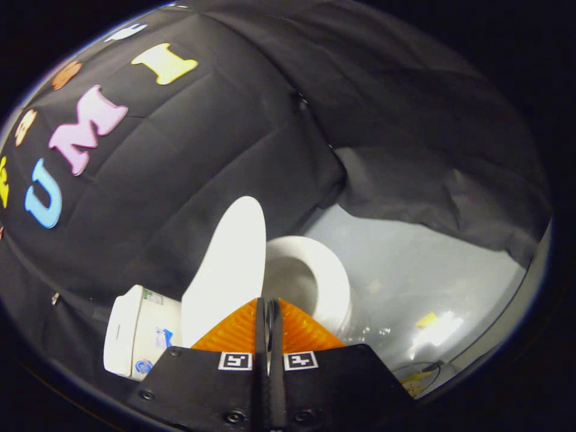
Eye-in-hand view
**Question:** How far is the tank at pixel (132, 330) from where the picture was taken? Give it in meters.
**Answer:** Approx. 0.267 m

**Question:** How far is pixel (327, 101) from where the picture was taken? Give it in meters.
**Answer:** Approx. 0.644 m

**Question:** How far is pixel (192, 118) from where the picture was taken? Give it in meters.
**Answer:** Approx. 0.579 m

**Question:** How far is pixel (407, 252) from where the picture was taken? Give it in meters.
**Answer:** Approx. 0.622 m

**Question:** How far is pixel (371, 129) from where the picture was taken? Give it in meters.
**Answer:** Approx. 0.649 m

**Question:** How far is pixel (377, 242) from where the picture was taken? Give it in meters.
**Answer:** Approx. 0.740 m

